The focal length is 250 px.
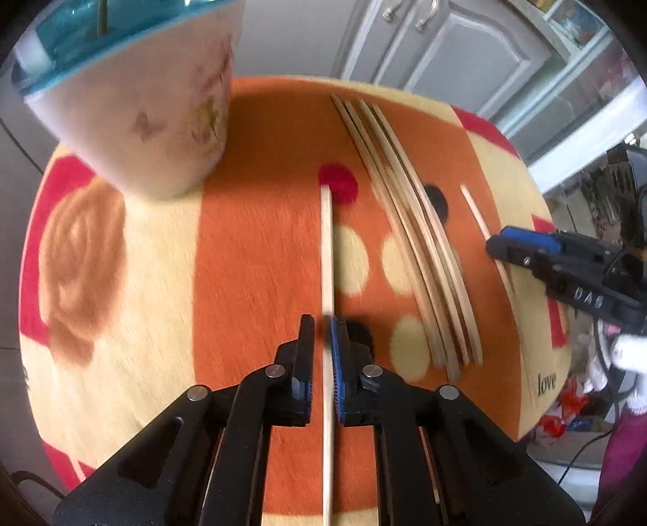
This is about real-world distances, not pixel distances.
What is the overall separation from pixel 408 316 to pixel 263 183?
0.409ft

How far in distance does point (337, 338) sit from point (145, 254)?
0.119 m

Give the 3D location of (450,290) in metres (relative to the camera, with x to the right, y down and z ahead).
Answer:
(0.093, 0.018, 0.159)

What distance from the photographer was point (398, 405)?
6.0 centimetres

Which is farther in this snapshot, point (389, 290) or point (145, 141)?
point (389, 290)

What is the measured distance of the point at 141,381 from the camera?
0.102 m

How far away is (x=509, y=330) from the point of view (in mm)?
165

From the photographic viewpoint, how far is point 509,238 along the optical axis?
0.509 ft

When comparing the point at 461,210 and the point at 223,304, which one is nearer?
the point at 223,304

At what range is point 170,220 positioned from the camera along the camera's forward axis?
131 mm

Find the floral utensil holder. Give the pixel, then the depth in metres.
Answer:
[154,117], 0.070 metres

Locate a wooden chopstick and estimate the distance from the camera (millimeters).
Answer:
(326, 251), 147 millimeters

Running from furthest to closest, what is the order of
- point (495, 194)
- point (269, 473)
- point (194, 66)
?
point (495, 194) > point (269, 473) > point (194, 66)

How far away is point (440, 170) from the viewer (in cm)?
19.1

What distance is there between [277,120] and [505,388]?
291 millimetres

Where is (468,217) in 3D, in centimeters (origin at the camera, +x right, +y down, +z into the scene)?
(12.8, -4.0, 18.4)

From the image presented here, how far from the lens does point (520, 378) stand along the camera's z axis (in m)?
0.157

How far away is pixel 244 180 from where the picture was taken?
0.487 feet
